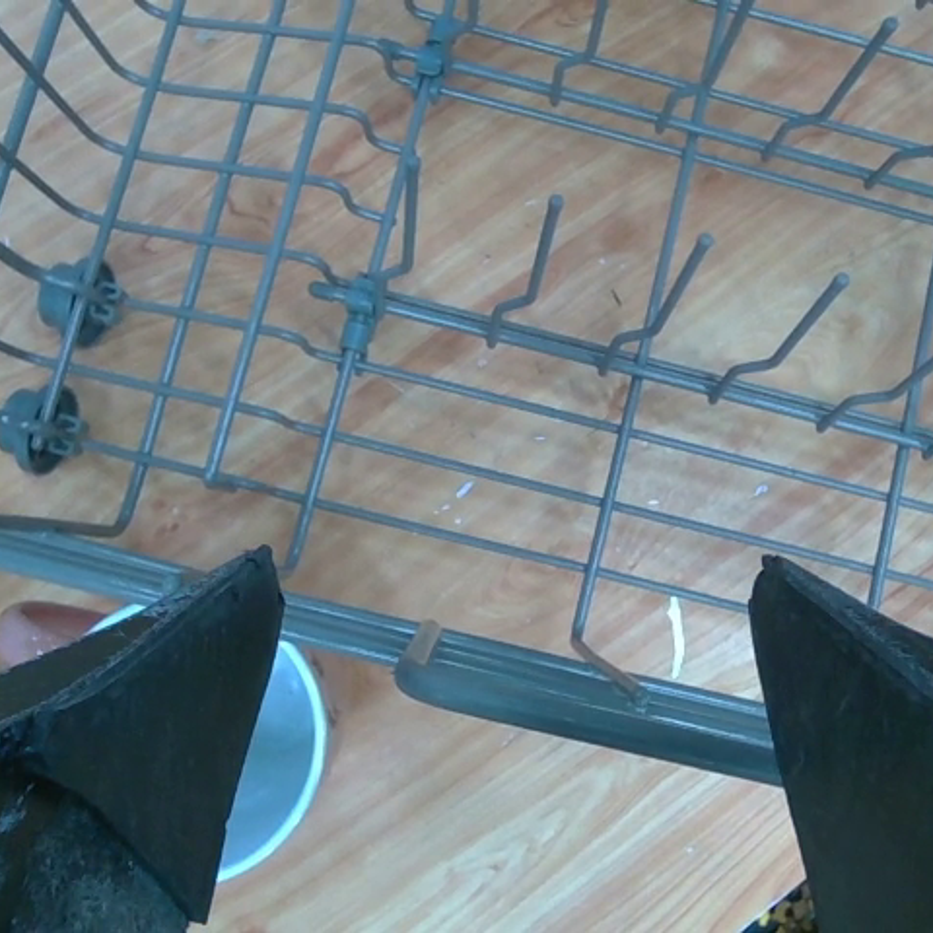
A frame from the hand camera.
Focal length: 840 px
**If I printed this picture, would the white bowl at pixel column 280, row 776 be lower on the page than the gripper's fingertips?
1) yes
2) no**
1) yes

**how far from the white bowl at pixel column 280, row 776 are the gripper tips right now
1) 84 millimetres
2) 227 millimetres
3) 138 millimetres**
3) 138 millimetres

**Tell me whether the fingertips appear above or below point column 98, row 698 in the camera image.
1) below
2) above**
2) above

